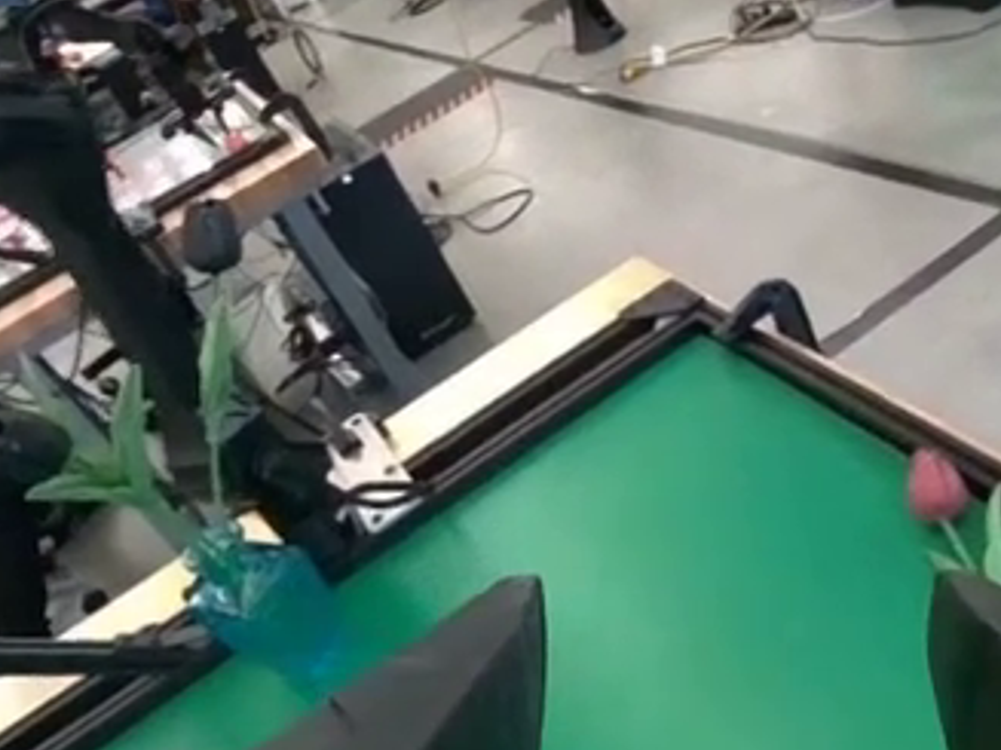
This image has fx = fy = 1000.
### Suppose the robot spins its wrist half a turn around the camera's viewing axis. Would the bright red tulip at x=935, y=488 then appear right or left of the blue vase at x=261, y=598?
left

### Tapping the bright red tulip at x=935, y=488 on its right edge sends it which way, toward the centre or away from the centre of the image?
toward the centre

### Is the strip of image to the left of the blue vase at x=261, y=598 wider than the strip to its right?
no

